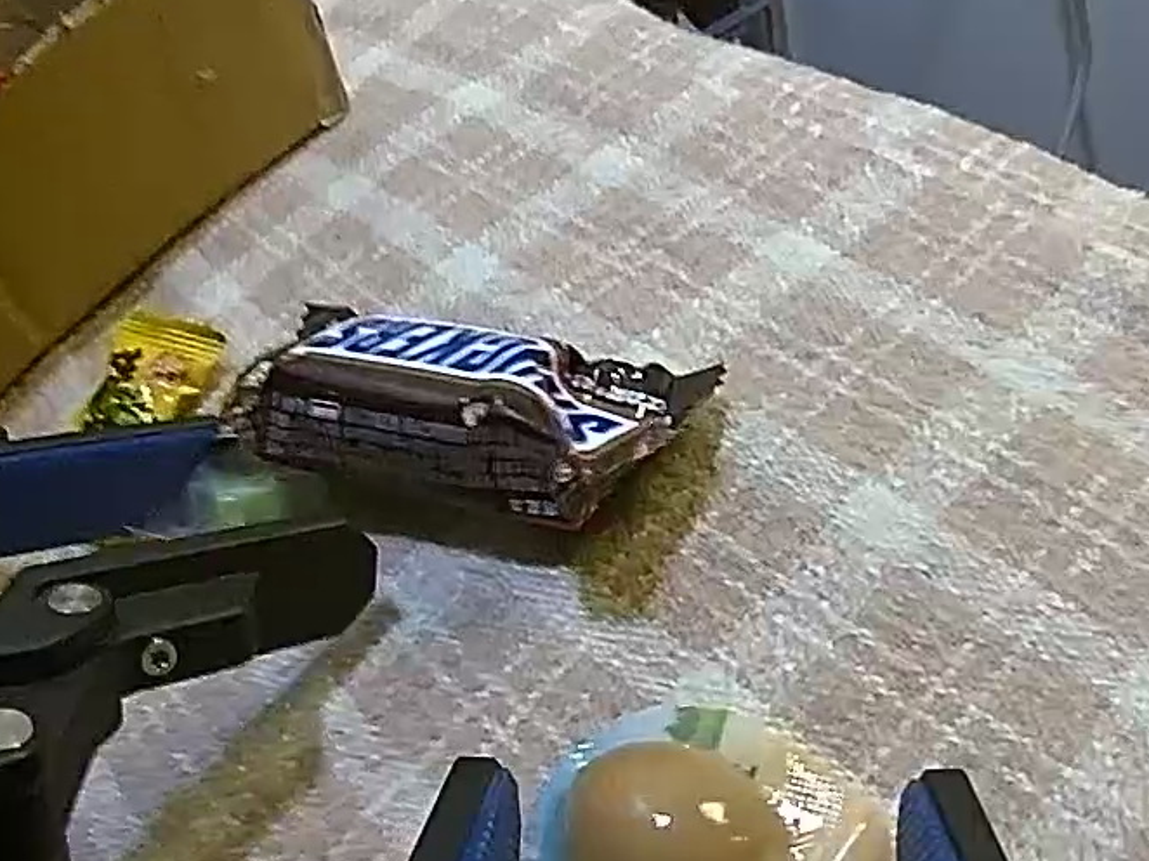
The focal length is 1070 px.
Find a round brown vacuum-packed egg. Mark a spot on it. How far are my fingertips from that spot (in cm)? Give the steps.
Where the fingertips would meet: pixel (706, 817), depth ≈ 12.9 cm
Round brown vacuum-packed egg: pixel (674, 847), depth ≈ 11.9 cm
Ahead = object depth - fingertip depth = 11.9 - 12.9 = -1.0 cm
Right of the fingertips ≈ -0.4 cm
Down from the fingertips ≈ 0.1 cm
Distance = sqrt(ahead^2 + right^2 + down^2) = sqrt((-1.0)^2 + (-0.4)^2 + 0.1^2) = 1.1 cm
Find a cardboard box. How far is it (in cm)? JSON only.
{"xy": [153, 25], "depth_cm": 19.0}
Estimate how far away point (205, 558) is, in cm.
13.0
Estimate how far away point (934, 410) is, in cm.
16.8
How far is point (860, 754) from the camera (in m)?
0.138
